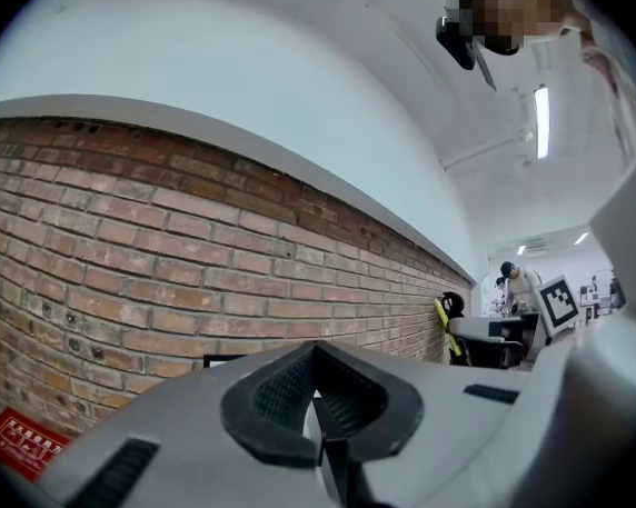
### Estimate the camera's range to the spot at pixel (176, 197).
Around 33.9 centimetres.

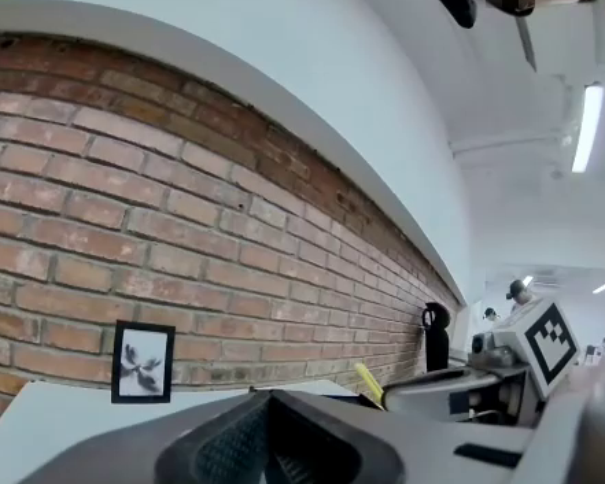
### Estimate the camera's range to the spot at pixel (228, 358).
Around 40.2 centimetres.

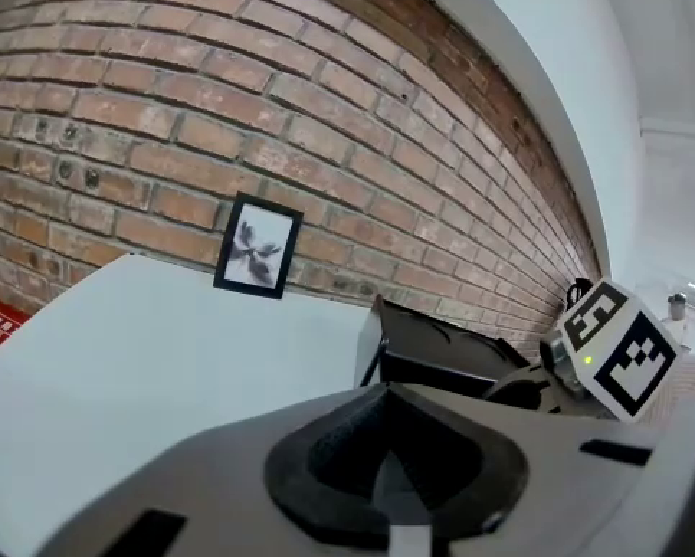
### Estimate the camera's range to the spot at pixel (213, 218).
Around 33.1 centimetres.

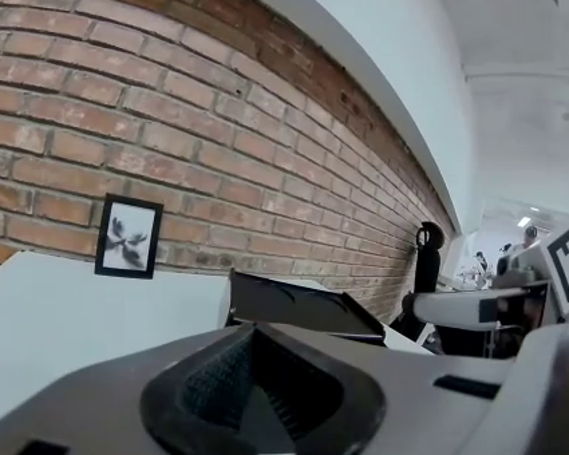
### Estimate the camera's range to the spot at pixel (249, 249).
Around 51.8 centimetres.

